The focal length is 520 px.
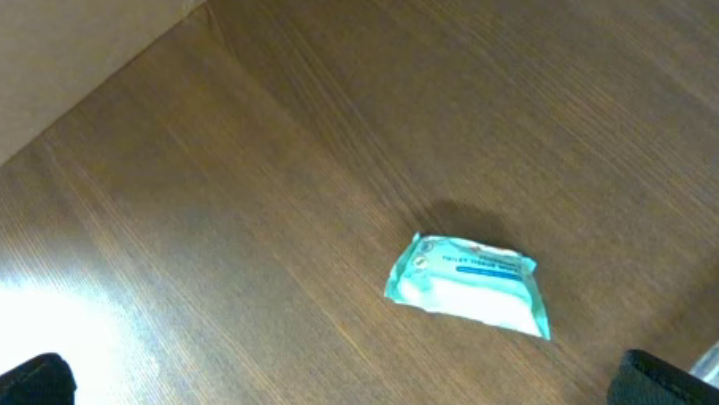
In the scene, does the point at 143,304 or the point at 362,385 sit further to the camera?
the point at 143,304

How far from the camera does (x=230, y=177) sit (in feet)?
1.60

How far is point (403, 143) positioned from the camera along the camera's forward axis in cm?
47.8

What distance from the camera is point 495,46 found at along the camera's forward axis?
497 mm

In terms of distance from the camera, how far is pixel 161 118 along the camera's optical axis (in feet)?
1.68

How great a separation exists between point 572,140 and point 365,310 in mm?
239

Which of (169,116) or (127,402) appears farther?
(169,116)

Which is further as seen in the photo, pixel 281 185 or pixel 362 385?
pixel 281 185

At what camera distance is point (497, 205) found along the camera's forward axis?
1.485ft

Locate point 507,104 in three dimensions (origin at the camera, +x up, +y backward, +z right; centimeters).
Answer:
(9.2, -47.9, 13.8)

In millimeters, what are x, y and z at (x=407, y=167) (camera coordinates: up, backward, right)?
(32, -471, 44)

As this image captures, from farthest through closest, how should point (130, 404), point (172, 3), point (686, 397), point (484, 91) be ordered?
point (172, 3), point (484, 91), point (130, 404), point (686, 397)

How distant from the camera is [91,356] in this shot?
0.45 meters

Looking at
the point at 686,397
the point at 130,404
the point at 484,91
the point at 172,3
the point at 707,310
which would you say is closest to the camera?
the point at 686,397

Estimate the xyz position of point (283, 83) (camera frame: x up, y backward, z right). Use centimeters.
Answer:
(11.8, -51.0, -7.5)

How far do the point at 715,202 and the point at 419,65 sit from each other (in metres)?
0.28

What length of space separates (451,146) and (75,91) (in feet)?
1.23

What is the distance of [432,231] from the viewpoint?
0.45 meters

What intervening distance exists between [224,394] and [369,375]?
12.2cm

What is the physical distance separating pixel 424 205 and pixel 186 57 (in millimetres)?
289

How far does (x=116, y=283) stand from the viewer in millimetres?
468

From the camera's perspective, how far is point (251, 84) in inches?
20.19

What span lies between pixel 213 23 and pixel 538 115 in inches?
13.48
